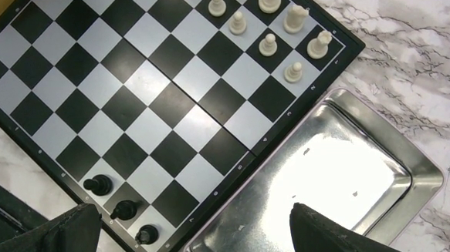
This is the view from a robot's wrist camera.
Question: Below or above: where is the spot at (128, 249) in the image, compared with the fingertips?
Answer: below

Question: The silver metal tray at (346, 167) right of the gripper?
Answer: yes

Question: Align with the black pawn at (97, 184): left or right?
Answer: left

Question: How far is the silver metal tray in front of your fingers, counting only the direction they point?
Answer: roughly 11.5 cm

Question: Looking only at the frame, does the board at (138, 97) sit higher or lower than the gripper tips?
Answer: higher

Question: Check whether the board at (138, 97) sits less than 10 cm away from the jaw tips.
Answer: no

